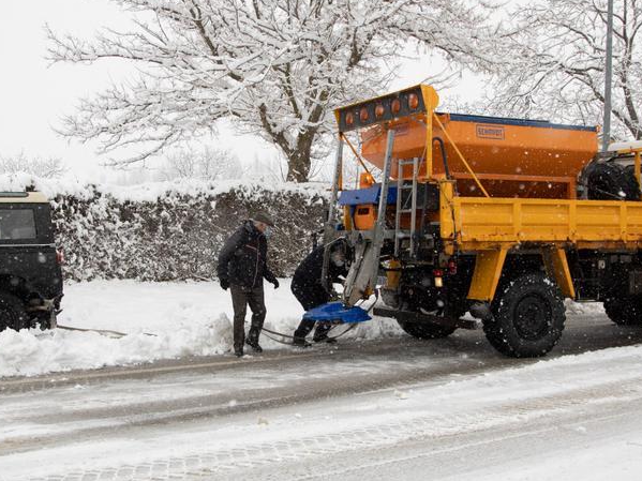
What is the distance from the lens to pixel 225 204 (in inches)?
621

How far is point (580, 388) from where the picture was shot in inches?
288

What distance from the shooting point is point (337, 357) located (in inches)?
366

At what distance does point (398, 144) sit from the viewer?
9716 mm

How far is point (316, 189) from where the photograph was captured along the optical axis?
17.1 meters

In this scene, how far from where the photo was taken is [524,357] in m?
9.17

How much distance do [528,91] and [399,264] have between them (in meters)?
18.4

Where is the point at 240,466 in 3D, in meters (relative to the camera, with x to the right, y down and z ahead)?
(-0.51, 1.42, 4.78)

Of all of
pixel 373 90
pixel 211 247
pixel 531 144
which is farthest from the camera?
pixel 373 90

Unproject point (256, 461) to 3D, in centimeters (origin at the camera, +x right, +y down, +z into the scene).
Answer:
(-41, 141, 490)

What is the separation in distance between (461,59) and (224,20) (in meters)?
5.82

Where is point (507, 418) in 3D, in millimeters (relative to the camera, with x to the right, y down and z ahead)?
(1465, 1403, 6118)

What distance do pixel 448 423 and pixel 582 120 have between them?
22.9 m

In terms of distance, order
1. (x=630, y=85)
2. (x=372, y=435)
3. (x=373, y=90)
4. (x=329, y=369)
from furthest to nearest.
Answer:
1. (x=630, y=85)
2. (x=373, y=90)
3. (x=329, y=369)
4. (x=372, y=435)

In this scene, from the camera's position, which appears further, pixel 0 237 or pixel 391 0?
pixel 391 0

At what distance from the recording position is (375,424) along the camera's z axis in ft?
19.3

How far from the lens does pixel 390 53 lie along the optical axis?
756 inches

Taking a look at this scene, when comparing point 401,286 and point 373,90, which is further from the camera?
point 373,90

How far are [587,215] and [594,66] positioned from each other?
18290mm

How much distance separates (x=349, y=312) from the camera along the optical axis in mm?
9285

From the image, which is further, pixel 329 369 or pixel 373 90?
pixel 373 90

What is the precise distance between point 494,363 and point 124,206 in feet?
27.9

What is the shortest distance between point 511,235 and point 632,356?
6.71ft
